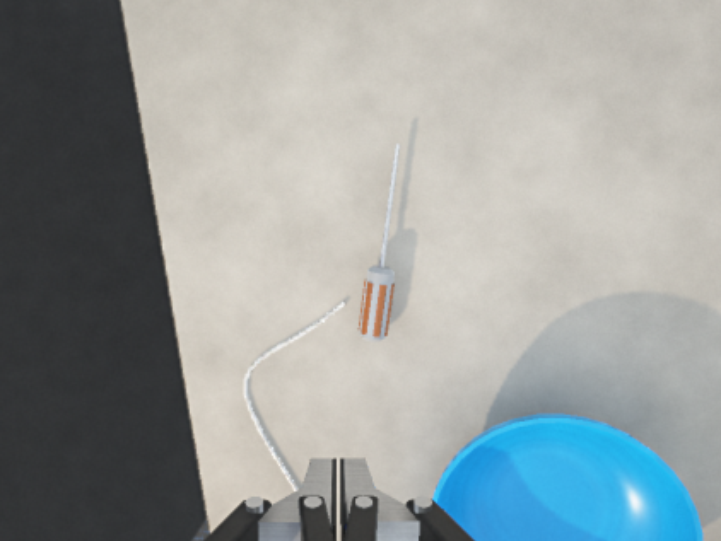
For a straight-on approach to the screwdriver at pixel (380, 280), what lateral and vertical repositioning does the gripper need first (centimeters)? 2.8 cm to the right, 0.6 cm up.
Give the two-axis move, ignoring depth, that centers the gripper on the bowl at pixel (573, 502). Answer in centimeters. 15.9 cm to the right, 14.1 cm down.
how far do the fingers have to go forward to get to the bowl at pixel (573, 502)
Answer in centimeters. Approx. 19.0 cm.
